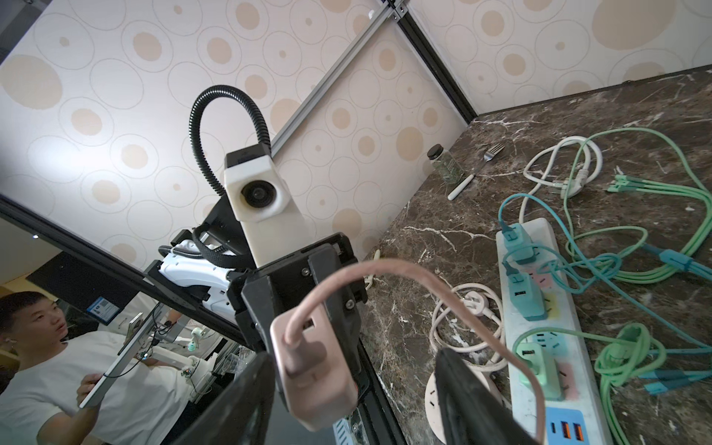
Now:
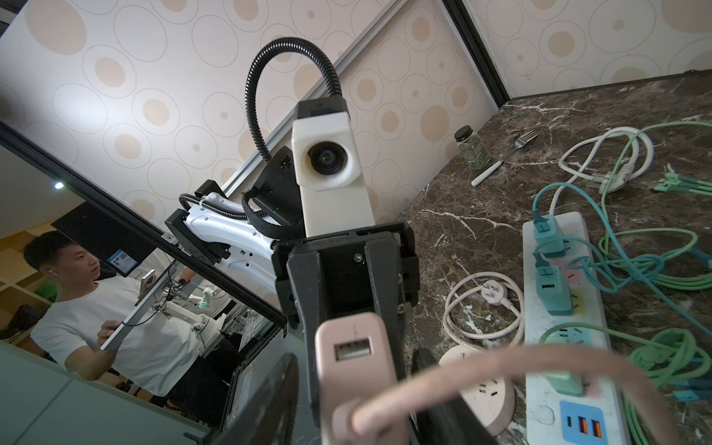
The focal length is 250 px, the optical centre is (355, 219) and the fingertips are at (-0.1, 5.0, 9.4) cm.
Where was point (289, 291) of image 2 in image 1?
[249, 318]
